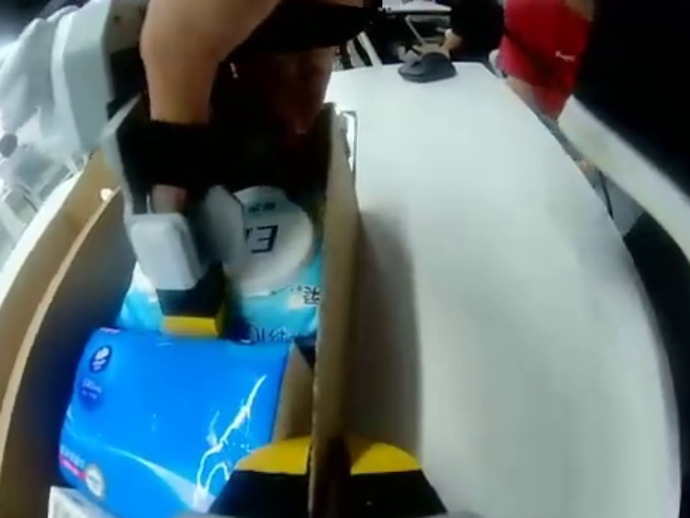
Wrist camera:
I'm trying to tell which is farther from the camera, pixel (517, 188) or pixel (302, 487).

pixel (517, 188)

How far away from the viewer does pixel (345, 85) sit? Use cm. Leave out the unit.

44.1

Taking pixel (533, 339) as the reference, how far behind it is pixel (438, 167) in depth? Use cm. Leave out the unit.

11.0

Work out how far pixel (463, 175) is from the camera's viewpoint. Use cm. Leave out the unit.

25.4

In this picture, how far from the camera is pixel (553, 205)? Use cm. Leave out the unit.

21.7

